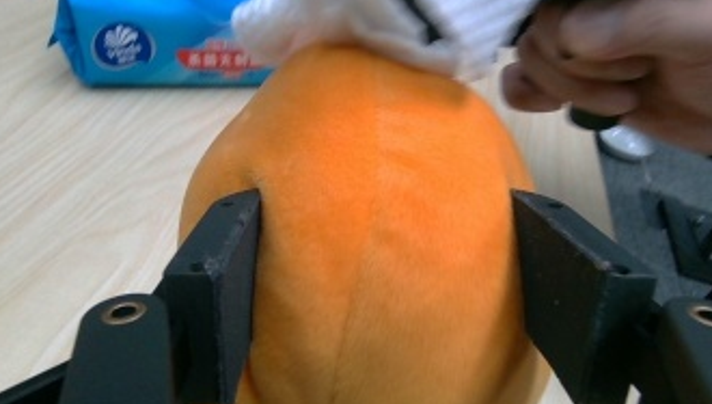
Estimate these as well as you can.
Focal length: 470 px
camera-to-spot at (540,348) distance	8.7 centimeters
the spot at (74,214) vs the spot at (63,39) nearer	the spot at (74,214)
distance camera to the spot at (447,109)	9.6 centimeters
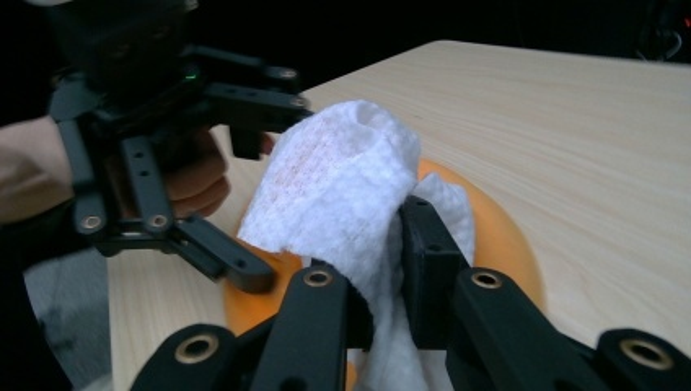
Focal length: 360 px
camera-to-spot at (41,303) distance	128.0 centimeters
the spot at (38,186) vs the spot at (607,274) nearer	the spot at (607,274)
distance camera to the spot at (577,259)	21.2 centimeters
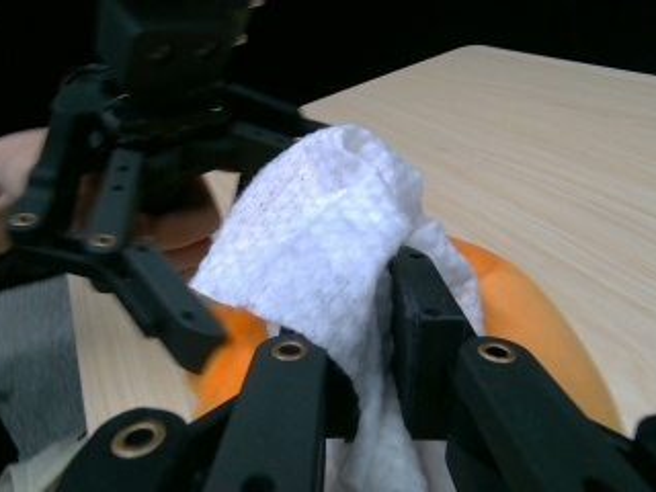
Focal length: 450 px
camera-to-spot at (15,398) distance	114.4 centimeters
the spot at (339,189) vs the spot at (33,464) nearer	the spot at (339,189)
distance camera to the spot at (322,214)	8.6 centimeters
